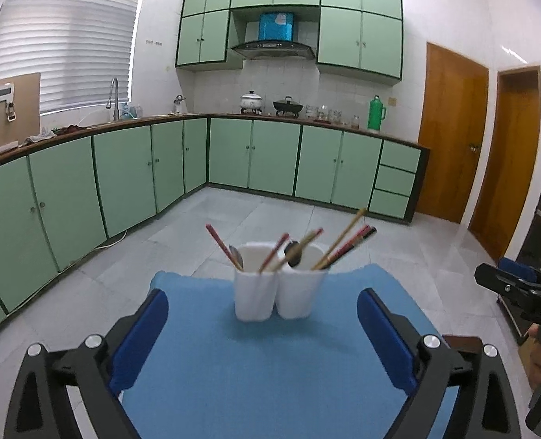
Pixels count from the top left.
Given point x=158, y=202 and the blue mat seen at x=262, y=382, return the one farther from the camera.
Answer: point x=158, y=202
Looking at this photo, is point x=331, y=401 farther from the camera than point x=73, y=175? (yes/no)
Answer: No
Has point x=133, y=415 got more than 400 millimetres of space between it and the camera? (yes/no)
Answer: No
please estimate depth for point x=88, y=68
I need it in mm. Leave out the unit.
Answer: 1208
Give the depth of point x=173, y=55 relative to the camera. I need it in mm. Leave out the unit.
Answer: 2083
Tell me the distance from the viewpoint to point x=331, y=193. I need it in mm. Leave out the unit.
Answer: 2212
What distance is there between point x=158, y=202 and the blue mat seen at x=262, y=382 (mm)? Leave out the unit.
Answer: 1752
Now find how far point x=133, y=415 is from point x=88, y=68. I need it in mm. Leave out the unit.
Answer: 2160
